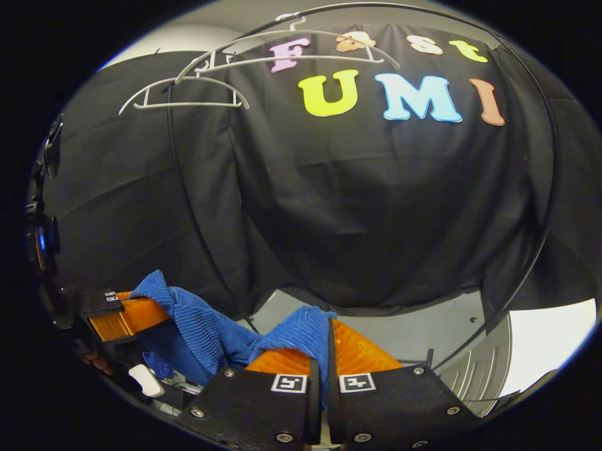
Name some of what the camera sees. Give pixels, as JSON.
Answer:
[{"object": "garment", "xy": [202, 326]}]

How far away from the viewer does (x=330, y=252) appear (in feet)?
3.01

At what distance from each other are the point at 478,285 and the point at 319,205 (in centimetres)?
123.3

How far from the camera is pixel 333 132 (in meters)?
0.77

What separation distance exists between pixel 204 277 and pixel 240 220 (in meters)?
0.41

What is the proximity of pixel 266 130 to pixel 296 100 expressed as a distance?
235 millimetres

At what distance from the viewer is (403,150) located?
659 mm

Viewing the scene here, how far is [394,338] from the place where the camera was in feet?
2.75

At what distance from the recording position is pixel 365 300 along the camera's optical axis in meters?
1.00

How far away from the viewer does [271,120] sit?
35.29 inches

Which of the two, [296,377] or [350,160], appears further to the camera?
[350,160]

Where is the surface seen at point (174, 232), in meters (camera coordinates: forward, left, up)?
(0.784, 0.580, -0.033)

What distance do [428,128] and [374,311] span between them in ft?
3.66

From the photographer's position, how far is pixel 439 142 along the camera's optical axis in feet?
1.91

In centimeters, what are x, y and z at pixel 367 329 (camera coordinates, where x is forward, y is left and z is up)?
(93.8, -35.9, -66.7)

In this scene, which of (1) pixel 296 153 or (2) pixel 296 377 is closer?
(2) pixel 296 377

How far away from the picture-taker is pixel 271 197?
95.6 cm
